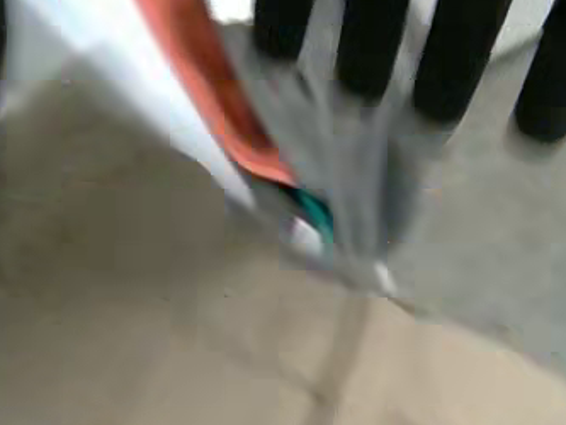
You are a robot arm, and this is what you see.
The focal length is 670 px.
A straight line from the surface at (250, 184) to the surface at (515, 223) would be 408 millimeters long.
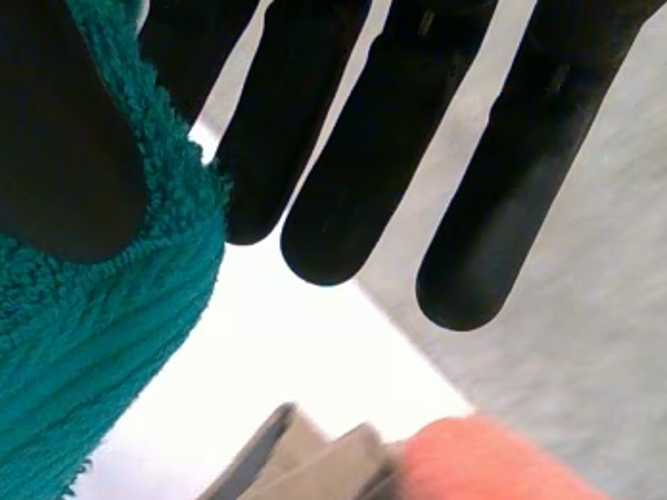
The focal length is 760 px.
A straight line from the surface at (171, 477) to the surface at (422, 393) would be 317 millimeters long.
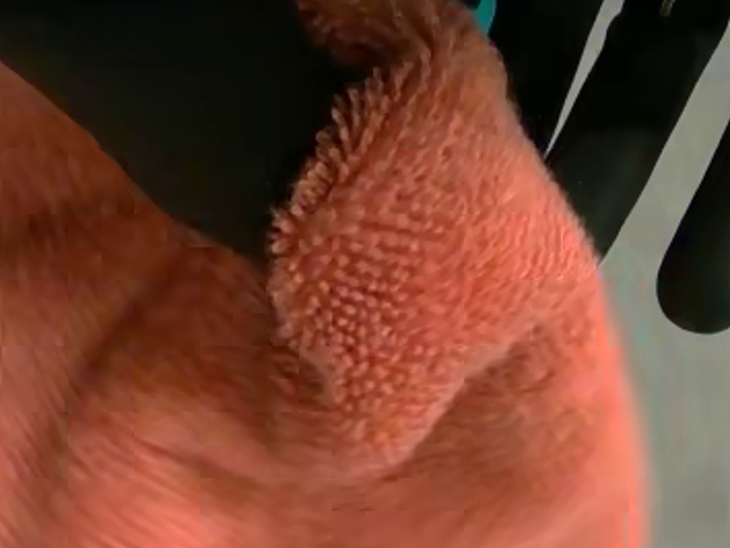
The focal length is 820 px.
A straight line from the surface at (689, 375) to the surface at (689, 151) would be 225 millimeters long.
